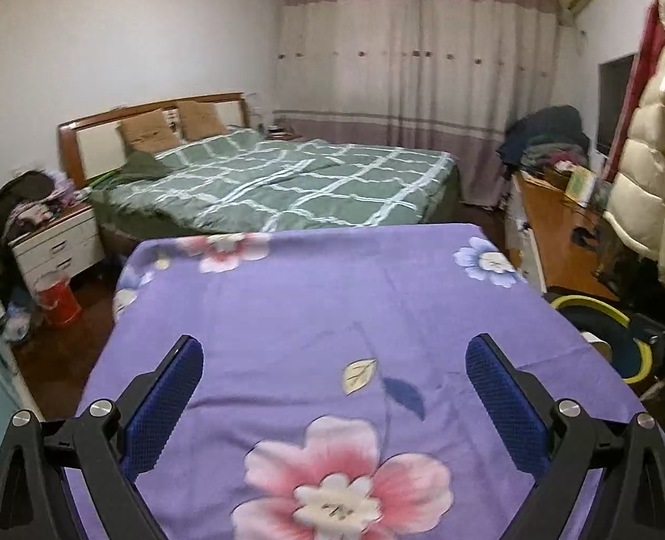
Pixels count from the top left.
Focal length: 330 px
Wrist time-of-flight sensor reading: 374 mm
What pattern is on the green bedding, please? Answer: White crisscrossing lines
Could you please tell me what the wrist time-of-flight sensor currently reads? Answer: The wrist time-of-flight sensor reads 374 mm.
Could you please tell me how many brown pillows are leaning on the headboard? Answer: There are two brown pillows.
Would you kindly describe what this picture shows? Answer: It shows a bedroom with a bed in front of closed curtains, a cloth-covered surface in the foreground, a cluttered wooden desk on the right, and two black gripper fingers at the bottom.
which is nearer, the spot at (277, 219) or the spot at (179, 45) Answer: spot at (277, 219)
What's the camera's distance to the spot at (348, 16), in metres? Answer: 2.65
Tell me the distance from the viewpoint to the purple floral tablecloth near (312, 304). In metres, please. Answer: 0.43
